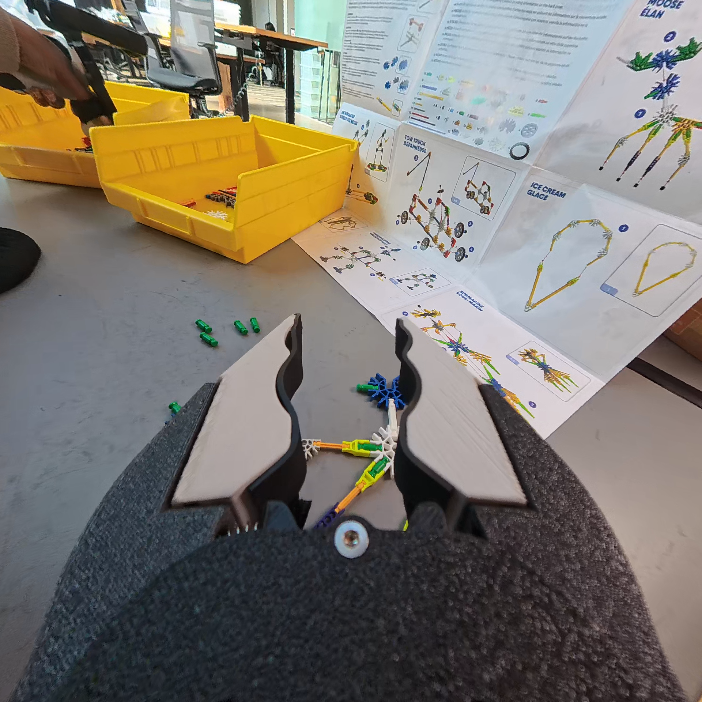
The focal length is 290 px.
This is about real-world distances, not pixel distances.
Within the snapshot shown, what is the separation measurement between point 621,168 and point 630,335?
0.496ft

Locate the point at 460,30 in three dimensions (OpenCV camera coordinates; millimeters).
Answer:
(123, -359, 329)

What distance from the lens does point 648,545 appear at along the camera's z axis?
0.187 metres

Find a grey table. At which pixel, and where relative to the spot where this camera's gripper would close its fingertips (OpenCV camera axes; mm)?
(114, 323), offset (-214, -11, 113)

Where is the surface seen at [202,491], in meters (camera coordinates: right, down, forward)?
(-0.032, 0.030, 0.063)

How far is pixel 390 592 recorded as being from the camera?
1.79 inches

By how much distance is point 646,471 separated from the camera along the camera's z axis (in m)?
0.225

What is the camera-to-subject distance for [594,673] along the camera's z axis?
0.126 feet

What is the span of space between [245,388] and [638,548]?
25.8 cm

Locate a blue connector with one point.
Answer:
[384, 390]

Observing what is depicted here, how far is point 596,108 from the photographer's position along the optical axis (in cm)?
26.8

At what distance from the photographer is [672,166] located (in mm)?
246

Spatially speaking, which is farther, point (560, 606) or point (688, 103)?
point (688, 103)

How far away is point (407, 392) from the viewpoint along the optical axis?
0.108 metres

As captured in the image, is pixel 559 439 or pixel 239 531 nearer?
pixel 239 531

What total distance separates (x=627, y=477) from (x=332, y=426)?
8.74 inches

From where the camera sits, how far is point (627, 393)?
284 mm

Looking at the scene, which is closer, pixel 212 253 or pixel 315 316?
pixel 315 316

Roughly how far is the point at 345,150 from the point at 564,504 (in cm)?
51.2

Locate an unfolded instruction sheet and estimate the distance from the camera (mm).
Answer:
(531, 247), 326 mm
